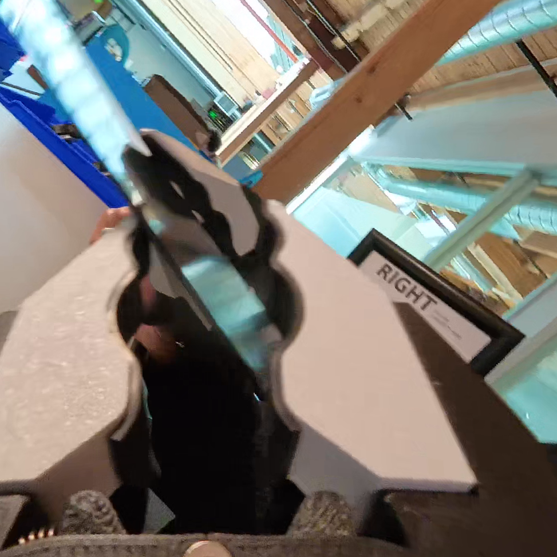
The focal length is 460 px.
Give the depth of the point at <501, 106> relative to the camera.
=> 417.4 centimeters
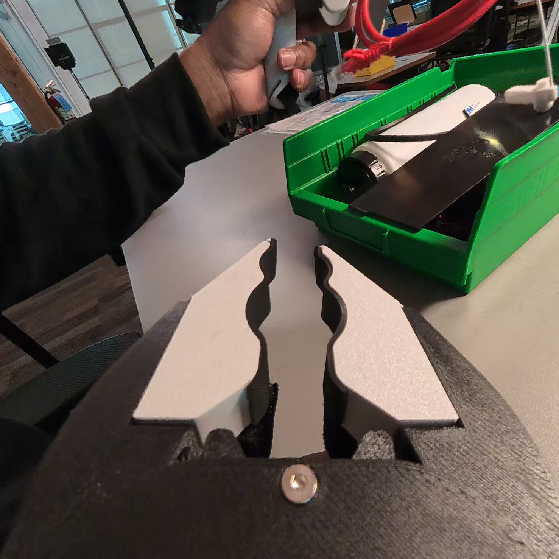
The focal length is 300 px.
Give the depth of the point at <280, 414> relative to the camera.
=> 19.5 centimeters
